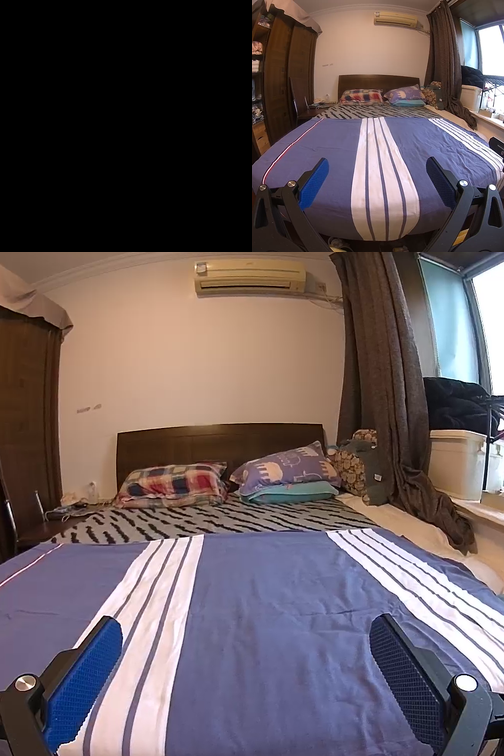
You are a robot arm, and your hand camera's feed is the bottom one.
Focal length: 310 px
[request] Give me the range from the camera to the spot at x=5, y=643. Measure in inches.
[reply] Approximately 15.8 inches.
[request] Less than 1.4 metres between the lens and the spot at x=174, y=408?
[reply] No
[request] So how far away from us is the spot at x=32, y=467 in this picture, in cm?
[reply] Looks like 177.3 centimetres.
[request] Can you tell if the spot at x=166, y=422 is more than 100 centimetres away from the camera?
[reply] Yes
